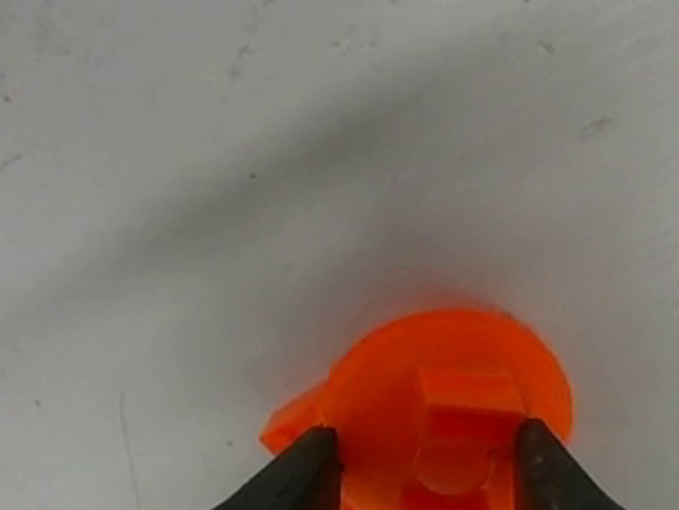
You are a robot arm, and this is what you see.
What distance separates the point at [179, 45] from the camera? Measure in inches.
5.9
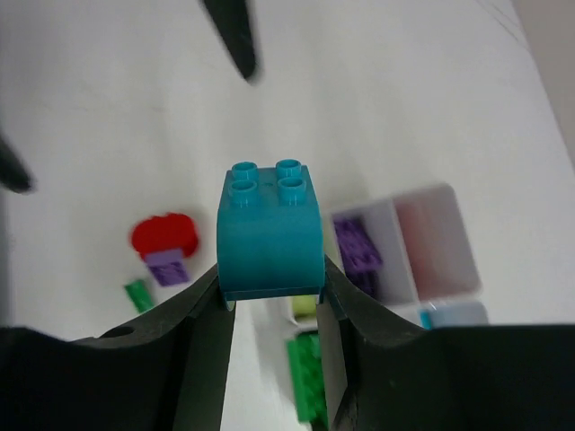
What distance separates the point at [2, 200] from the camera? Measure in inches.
14.1
